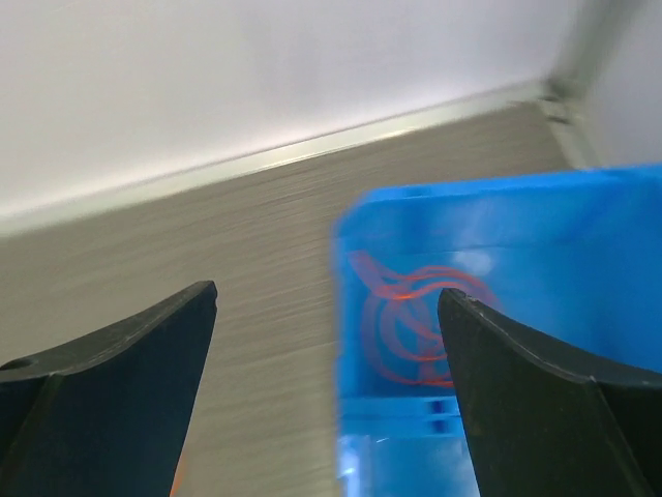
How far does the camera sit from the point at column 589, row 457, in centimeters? Around 6.5 cm.
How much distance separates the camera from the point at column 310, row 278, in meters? About 0.392 m from the camera.
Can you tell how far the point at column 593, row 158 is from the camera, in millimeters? Around 429 mm.
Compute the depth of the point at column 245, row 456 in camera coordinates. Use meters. Its depth is about 0.342 m.
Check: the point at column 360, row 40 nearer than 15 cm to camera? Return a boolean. False
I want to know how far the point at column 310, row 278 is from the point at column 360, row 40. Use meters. Roughly 0.221 m in a straight line.
